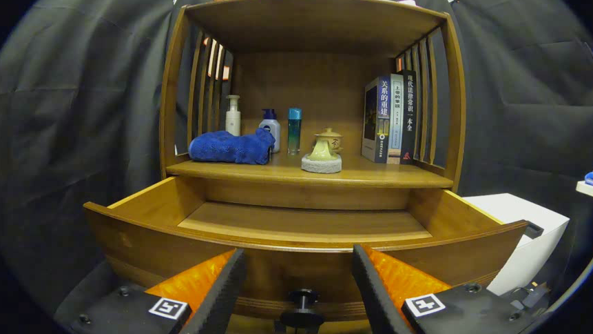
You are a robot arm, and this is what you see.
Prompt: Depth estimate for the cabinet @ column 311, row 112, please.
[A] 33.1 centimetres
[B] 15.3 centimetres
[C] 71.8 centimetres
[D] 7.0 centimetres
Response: C

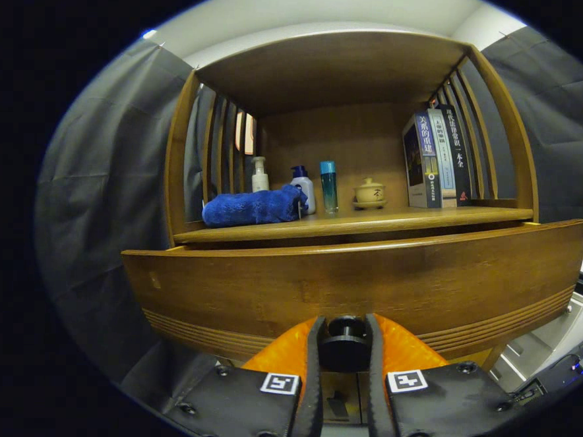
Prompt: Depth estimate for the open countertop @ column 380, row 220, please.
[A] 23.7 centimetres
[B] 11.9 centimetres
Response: A

